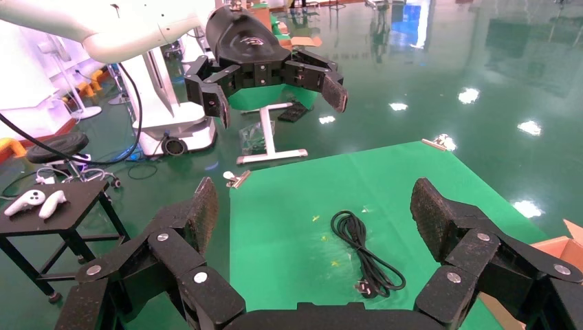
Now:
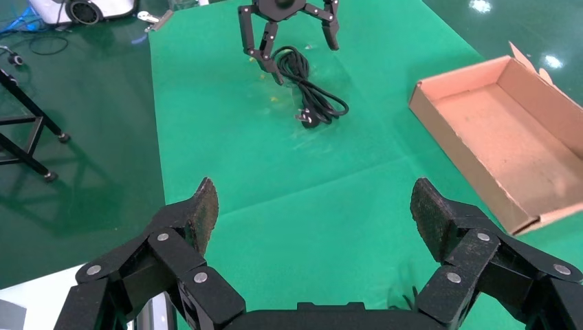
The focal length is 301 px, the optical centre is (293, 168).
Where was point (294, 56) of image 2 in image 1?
[352, 221]
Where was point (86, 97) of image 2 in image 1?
hidden
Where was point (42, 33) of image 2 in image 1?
[139, 162]
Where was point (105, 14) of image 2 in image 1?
[189, 148]
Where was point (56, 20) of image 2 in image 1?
[153, 152]
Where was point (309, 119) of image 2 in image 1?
[367, 291]
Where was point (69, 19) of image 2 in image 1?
[162, 152]
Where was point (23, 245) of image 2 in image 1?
out of view
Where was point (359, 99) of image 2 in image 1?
[416, 269]
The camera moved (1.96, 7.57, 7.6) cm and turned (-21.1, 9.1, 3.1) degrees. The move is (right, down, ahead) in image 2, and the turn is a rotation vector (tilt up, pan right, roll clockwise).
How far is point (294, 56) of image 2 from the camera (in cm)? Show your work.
In image 1: (352, 221)
Lens distortion: small
With the camera's turn undone = (352, 221) rotated by (21.1, -9.1, -3.1) degrees = (303, 107)
Disparity in y = 107 − 56 = 51 px
Pixels from centre = 107 − 168 = -61 px
Depth = (focal length × move down − pixels from centre × move ahead) ÷ disparity = (301 × 7.57 − (-61) × 7.6) ÷ 51 = (2278.57 − (-463.6)) ÷ 51 = 2742.17 ÷ 51 = 53.8 cm
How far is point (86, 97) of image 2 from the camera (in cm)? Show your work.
In image 1: hidden, so can't triangulate
Depth ≈ 154.3 cm
